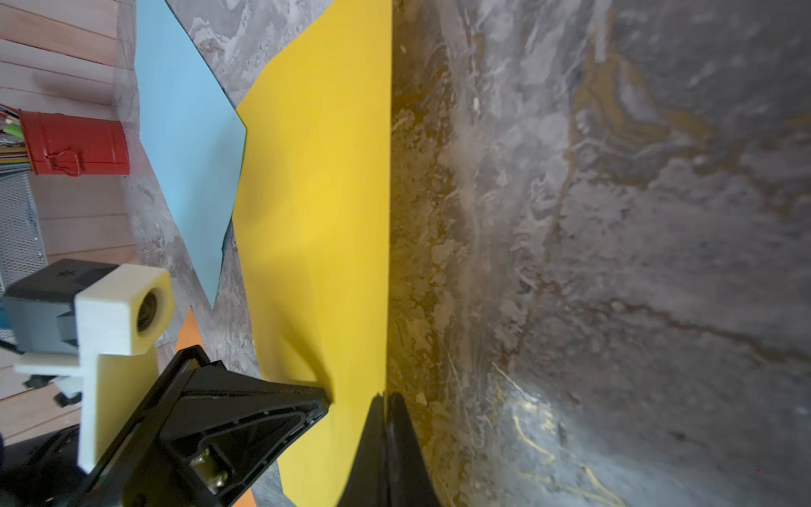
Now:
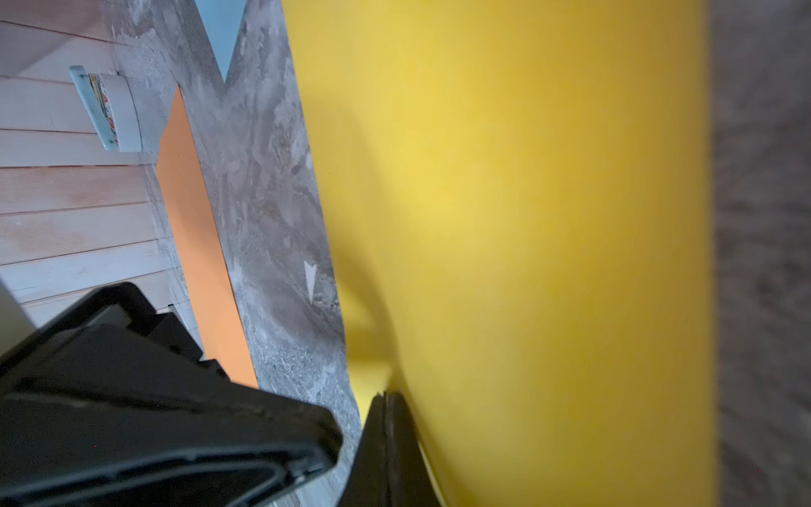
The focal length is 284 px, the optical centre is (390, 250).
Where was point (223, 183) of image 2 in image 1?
[220, 358]
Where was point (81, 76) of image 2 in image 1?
hidden
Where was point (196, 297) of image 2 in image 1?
hidden
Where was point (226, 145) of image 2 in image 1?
[220, 340]
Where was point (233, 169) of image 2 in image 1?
[224, 351]
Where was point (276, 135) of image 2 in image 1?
[238, 337]
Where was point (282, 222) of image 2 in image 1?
[246, 373]
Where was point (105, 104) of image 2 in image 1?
hidden
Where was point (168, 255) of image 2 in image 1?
hidden
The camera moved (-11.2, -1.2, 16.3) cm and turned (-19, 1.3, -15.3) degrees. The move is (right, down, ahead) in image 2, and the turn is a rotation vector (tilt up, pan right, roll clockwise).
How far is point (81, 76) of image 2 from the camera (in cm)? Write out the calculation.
Same point in image 1: hidden, so can't triangulate
Depth ≈ 38.4 cm
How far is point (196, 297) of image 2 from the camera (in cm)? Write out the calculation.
Same point in image 1: hidden, so can't triangulate
Depth ≈ 32.8 cm
